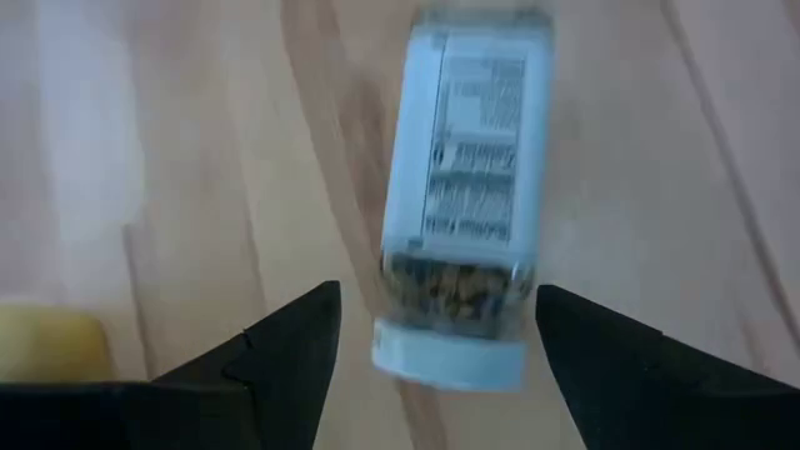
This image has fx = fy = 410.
[request] What's the left-right separation from the fingertips to the white lid (centimeters)?
[reply] 0.4 cm to the right
[request] Which way is the jar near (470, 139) from the fingertips, left or right, and how far (centimeters)?
[reply] 0.8 cm to the right
[request] Hand frame: the white lid's up/down offset from the tool axis (centimeters)?
[reply] 1.1 cm down
